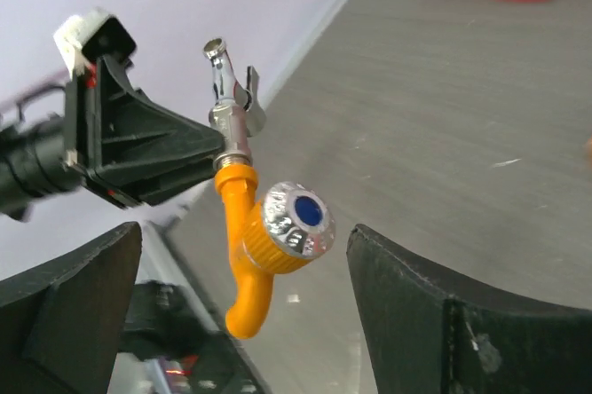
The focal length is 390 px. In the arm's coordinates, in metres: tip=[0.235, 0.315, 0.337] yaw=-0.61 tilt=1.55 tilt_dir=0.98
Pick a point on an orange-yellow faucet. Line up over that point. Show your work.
Orange-yellow faucet: pixel (280, 227)
Going straight down, the gripper lands at: (448, 378)
Error right in the image ≈ 0.000 m
Error up in the image ≈ 0.019 m
Image right, in the arm's axes = (cos(yaw), sin(yaw)) = (cos(-0.61), sin(-0.61)) = (0.820, -0.573)
Image up, in the arm's axes = (-sin(yaw), cos(yaw)) = (0.573, 0.820)
Move = error right * image right + error up * image up = 0.000 * (0.820, -0.573) + 0.019 * (0.573, 0.820) = (0.011, 0.016) m
Goal = tip + move = (0.235, 0.315) + (0.011, 0.016) = (0.246, 0.331) m
Length of the move = sqrt(0.011^2 + 0.016^2) = 0.019 m
Lined up before the move (within 0.02 m)? 0.019 < 0.02, so yes
